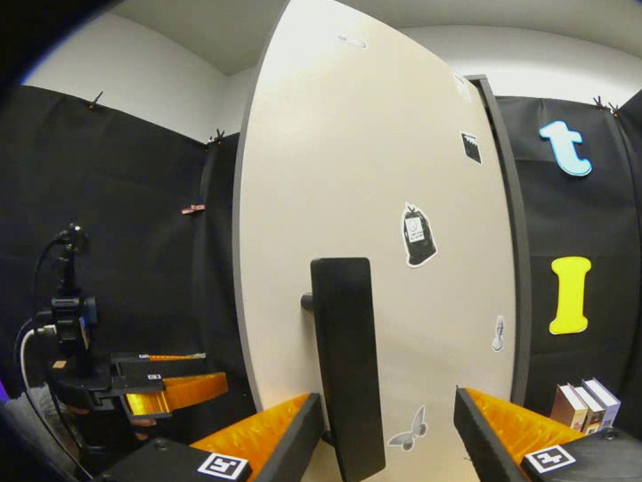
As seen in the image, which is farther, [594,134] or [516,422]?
[594,134]

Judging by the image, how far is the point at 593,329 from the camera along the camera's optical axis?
0.57 metres

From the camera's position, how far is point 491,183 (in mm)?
298

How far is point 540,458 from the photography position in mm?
42

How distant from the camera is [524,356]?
277 mm

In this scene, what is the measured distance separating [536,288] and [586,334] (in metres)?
0.28

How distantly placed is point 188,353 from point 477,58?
75.83 inches

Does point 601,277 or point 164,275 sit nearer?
point 601,277

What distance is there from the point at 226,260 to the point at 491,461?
114.8 centimetres

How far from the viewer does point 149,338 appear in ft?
2.99

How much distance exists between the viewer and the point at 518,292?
0.29m

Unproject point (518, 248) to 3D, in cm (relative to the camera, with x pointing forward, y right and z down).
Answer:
(29.8, 24.8, 0.5)

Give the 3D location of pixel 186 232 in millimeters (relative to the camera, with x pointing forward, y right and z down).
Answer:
(1157, -594, -55)

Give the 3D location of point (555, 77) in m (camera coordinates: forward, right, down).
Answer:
(0.727, 0.937, -0.867)

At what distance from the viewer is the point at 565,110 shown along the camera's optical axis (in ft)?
2.25

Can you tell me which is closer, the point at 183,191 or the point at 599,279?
the point at 599,279

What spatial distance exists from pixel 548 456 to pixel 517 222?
33.7 cm

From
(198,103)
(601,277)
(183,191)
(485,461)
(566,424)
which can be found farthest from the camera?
(198,103)

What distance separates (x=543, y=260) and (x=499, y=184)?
2.012ft

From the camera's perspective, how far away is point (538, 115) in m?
0.74

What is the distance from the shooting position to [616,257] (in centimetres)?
55.7

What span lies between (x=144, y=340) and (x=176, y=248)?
1.460 ft

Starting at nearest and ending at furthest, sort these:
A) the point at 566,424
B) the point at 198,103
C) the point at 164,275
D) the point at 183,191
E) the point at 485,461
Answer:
1. the point at 485,461
2. the point at 566,424
3. the point at 164,275
4. the point at 183,191
5. the point at 198,103
